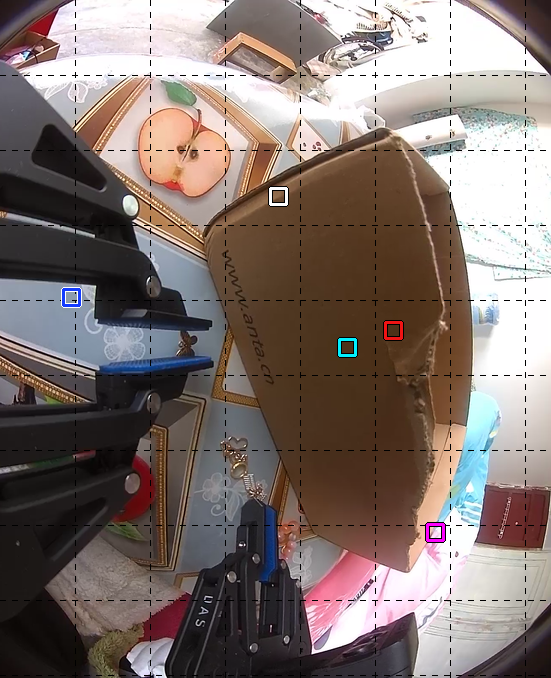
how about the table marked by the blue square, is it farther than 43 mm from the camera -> Yes.
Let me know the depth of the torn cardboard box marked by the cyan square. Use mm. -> 95 mm.
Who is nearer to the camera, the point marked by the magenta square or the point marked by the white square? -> The point marked by the white square.
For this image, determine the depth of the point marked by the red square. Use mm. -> 76 mm.
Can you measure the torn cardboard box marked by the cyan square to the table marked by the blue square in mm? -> 121 mm.
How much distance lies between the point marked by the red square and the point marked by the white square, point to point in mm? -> 63 mm.
